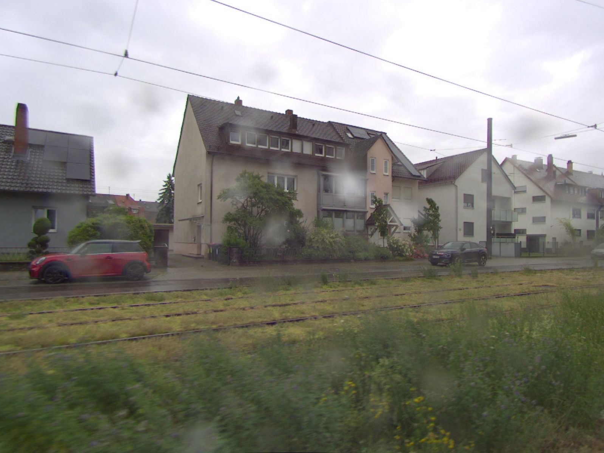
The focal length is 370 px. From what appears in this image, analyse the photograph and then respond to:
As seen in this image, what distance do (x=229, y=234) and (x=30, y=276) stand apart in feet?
32.0

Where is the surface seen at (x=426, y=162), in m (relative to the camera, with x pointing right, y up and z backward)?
(14.40, 7.10, -43.58)

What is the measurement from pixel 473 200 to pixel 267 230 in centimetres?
2670

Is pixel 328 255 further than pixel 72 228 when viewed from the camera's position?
Yes

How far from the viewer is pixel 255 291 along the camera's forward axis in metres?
9.87

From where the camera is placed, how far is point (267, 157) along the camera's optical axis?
26072mm

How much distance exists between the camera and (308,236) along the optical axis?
81.3ft

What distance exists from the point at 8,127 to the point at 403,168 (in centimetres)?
2931

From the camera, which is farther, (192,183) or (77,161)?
(192,183)

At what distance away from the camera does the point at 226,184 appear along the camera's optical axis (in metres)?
25.0

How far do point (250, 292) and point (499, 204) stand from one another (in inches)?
1658

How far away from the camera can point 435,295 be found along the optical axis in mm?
9949

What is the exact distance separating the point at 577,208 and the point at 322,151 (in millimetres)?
40474

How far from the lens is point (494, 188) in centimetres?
4169

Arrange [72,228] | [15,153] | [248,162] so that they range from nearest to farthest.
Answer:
[72,228] → [15,153] → [248,162]

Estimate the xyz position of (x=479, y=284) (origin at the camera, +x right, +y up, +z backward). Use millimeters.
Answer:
(5778, -1827, -12239)

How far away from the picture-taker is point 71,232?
16475 mm

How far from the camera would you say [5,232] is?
18.7 m

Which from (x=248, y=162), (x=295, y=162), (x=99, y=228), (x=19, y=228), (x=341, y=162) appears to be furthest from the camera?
(x=341, y=162)

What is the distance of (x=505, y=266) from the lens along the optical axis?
1778 cm

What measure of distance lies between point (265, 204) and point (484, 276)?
1245cm

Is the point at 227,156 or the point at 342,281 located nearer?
the point at 342,281

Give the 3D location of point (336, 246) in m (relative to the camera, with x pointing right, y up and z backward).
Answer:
(2.22, -1.27, -24.30)
